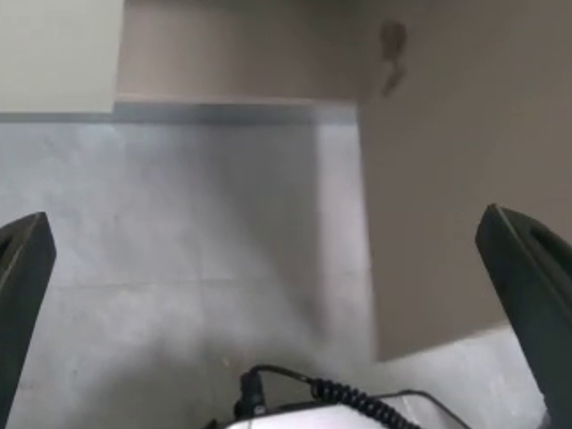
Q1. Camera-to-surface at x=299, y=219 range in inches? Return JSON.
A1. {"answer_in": 37.9}

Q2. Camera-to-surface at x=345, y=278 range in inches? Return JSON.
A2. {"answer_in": 37.2}

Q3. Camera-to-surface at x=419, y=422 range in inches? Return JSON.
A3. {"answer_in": 24.6}

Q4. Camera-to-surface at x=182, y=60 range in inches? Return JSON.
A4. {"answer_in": 32.8}

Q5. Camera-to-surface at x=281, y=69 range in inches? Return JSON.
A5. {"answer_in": 34.8}

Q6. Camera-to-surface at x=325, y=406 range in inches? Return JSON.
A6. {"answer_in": 23.5}

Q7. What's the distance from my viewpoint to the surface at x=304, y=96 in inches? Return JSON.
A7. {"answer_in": 34.7}

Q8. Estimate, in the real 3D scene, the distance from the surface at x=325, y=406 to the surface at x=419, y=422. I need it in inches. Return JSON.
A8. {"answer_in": 4.4}

